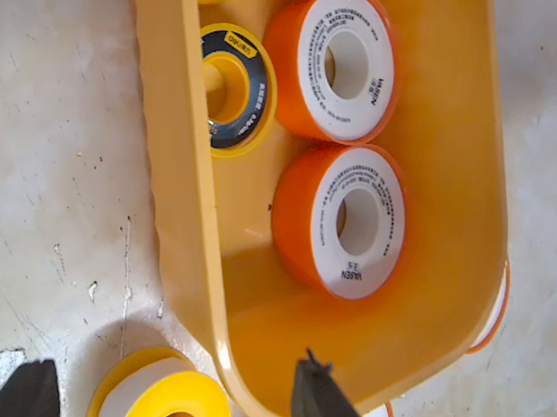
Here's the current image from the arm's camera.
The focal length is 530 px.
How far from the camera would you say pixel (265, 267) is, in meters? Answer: around 0.264 m
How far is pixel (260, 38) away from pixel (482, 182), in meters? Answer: around 0.120 m
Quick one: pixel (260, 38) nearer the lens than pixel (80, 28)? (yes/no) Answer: no
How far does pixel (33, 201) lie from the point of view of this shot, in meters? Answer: around 0.190 m
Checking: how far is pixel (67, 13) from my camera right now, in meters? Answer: around 0.186 m
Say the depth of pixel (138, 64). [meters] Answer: around 0.210 m
